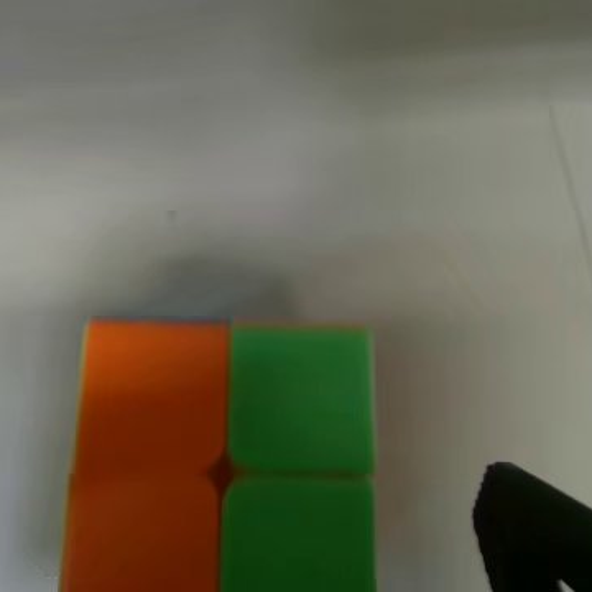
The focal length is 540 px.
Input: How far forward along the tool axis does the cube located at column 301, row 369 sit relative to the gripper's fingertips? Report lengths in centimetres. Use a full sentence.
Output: The fingertips would come level with the cube located at column 301, row 369 after a forward move of 2.5 cm.
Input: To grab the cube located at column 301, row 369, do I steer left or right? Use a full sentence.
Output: For alignment with the cube located at column 301, row 369, the direction of travel is right.
